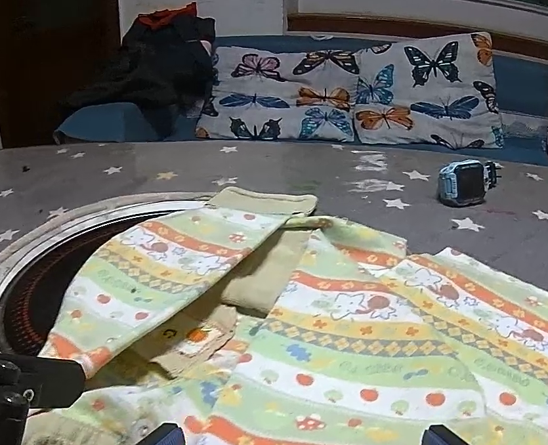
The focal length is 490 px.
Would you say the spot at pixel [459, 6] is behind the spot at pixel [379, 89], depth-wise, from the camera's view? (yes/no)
Yes.

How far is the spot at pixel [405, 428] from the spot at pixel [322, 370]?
0.06 meters.

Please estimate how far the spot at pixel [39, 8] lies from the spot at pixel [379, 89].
1.83 meters.

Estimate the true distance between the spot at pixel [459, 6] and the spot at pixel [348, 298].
2.55 meters.

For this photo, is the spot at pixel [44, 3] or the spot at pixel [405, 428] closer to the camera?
The spot at pixel [405, 428].

